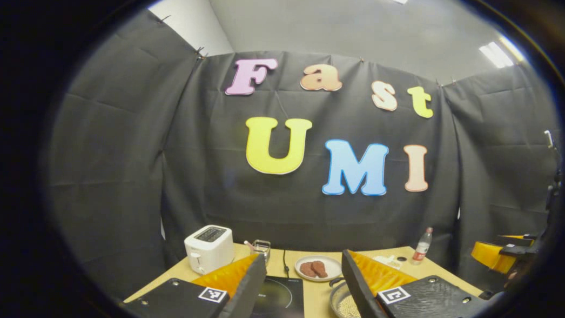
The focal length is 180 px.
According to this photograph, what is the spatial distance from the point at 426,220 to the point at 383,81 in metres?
1.136

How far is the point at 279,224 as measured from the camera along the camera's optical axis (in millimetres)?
869

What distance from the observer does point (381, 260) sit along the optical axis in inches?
24.31

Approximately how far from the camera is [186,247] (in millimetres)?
482

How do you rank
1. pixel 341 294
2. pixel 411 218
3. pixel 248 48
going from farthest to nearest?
1. pixel 248 48
2. pixel 411 218
3. pixel 341 294

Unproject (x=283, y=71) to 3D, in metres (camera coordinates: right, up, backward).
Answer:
(-0.014, 0.638, -0.974)

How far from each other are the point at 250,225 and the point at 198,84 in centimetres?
109.0

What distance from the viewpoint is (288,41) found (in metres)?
1.282

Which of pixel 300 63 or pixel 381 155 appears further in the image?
pixel 300 63

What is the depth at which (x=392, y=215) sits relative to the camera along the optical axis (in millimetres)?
826

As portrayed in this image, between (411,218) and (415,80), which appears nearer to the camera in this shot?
(411,218)

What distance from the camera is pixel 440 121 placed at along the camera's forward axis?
852 millimetres

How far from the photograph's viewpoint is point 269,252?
69.3cm

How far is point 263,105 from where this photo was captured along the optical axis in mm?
951

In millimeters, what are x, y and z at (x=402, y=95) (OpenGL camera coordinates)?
(793, 516, -899)

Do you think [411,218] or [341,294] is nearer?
[341,294]

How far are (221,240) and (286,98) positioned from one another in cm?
87.9

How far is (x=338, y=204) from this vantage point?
33.89 inches

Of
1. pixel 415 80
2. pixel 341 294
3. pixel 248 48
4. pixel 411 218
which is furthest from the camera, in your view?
pixel 248 48

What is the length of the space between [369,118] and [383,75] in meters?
0.441

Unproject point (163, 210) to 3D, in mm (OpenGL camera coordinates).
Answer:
(-772, -345, -863)

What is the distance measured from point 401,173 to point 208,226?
109.5cm

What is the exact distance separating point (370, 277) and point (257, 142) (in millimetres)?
882
